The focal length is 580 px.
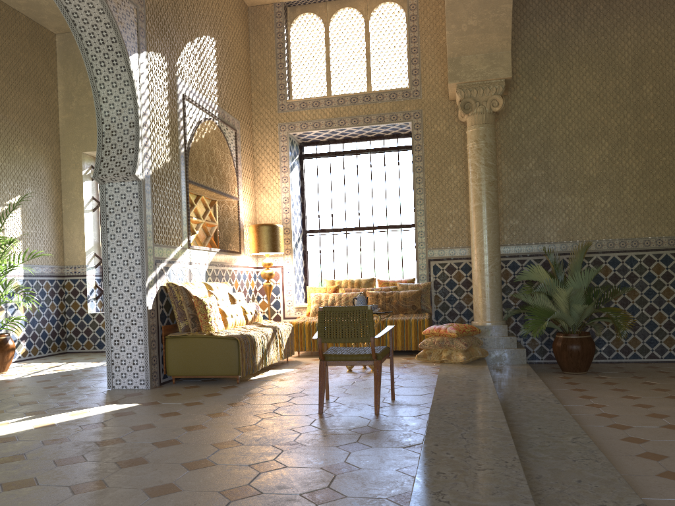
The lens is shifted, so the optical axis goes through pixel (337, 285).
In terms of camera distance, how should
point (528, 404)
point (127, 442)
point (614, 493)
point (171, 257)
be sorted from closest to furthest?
point (614, 493) < point (127, 442) < point (528, 404) < point (171, 257)

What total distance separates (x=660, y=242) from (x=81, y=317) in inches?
522

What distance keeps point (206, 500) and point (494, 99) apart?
9.94m

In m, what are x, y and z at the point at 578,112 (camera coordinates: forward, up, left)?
(12.10, 3.59, -4.99)

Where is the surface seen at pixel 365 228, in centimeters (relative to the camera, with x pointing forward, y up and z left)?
(1398, 137, -67)

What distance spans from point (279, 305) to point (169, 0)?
6.56 m

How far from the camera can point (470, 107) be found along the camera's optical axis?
1163cm

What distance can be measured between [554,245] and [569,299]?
223 centimetres

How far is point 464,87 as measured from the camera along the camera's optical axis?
37.8 ft

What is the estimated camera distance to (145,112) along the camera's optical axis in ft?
29.0

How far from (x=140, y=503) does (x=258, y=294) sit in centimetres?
964

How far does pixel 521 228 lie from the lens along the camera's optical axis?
12.3 m

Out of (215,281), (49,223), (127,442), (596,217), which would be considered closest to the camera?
(127,442)

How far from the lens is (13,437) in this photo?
237 inches

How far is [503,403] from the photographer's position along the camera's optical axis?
7.64 meters

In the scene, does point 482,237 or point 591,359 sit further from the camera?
point 482,237

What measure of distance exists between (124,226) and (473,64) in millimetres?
7316

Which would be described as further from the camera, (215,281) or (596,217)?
(596,217)

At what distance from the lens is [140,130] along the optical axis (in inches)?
339

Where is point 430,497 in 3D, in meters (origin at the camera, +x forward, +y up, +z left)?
(3.89, -1.42, -0.62)

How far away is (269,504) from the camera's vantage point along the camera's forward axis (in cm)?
388

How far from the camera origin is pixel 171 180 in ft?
31.5

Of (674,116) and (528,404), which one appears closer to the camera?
(528,404)
